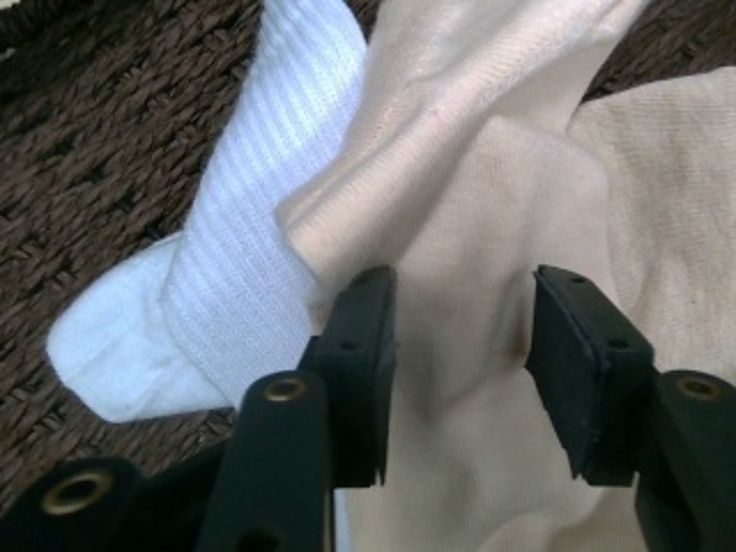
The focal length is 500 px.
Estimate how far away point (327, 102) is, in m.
0.11
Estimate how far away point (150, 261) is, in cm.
12.1
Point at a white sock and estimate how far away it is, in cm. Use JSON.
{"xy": [159, 350], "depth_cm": 12.1}
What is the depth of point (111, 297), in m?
0.12
